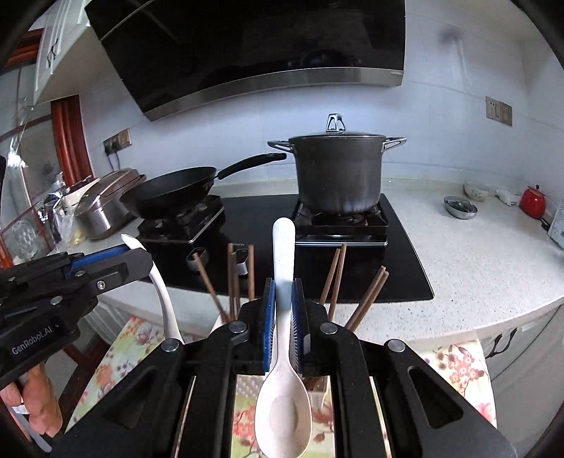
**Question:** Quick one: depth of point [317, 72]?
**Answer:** 48.6 cm.

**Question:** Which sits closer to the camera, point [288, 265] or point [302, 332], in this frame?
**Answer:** Point [302, 332].

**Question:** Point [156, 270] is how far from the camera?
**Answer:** 12.1 cm.

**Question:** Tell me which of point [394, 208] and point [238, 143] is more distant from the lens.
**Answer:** Point [238, 143].

